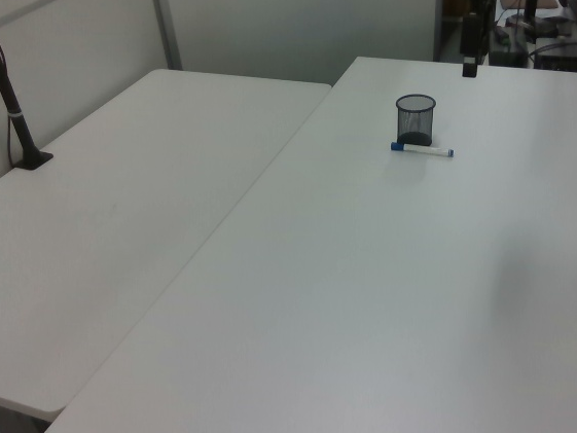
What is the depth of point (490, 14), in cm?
93.0
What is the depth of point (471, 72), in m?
0.955
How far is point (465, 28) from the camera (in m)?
0.906
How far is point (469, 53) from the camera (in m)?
0.925
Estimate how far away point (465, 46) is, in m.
0.923
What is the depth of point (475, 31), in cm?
90.2
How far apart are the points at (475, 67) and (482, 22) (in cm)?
6.6
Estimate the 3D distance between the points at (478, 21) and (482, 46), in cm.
13.8
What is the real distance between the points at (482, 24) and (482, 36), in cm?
1.9
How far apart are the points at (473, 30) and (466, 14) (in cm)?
2.4
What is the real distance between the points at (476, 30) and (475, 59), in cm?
5.6
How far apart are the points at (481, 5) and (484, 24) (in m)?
0.031
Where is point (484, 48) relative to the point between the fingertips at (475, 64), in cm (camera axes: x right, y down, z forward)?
2.1, -3.1, 2.3
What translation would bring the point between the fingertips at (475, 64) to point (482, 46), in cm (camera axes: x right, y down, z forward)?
1.7, -3.4, 2.2
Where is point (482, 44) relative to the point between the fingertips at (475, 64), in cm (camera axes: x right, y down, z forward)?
1.7, -3.7, 2.1
